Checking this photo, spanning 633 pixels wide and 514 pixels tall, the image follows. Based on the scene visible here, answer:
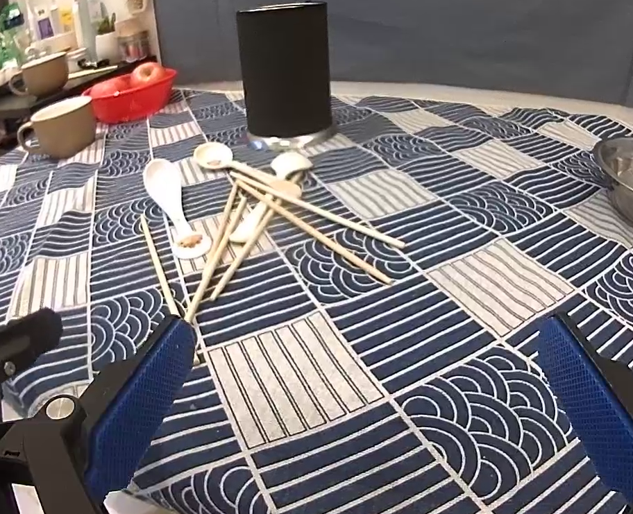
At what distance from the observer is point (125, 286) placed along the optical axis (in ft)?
0.957

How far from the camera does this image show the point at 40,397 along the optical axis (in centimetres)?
21.0

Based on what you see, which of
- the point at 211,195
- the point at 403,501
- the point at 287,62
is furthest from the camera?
the point at 287,62

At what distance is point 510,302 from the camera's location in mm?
245

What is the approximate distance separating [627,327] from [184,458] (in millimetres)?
257

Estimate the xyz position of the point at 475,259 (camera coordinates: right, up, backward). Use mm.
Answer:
(110, -3, -286)

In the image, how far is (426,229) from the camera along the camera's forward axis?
0.320 m

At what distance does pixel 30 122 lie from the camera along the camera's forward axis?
0.495m

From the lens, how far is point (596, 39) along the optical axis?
0.480 m

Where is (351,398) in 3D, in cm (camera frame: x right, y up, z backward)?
(1.6, -7.1, -20.5)

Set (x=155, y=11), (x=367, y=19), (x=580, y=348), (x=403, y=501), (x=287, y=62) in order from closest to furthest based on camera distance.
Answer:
1. (x=580, y=348)
2. (x=403, y=501)
3. (x=287, y=62)
4. (x=367, y=19)
5. (x=155, y=11)

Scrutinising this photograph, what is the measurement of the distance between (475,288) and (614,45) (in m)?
0.524

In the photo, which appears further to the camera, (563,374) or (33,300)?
(33,300)

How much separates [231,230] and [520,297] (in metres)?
0.219

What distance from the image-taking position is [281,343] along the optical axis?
241 millimetres

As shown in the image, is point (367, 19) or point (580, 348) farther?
point (367, 19)

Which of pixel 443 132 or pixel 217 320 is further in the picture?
pixel 443 132

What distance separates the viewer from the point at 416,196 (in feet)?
1.195

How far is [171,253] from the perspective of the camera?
322mm

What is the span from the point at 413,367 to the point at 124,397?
6.53 inches

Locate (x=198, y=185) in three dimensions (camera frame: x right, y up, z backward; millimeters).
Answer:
(-120, 69, -416)

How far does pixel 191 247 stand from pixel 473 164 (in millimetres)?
283

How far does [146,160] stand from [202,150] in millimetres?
93
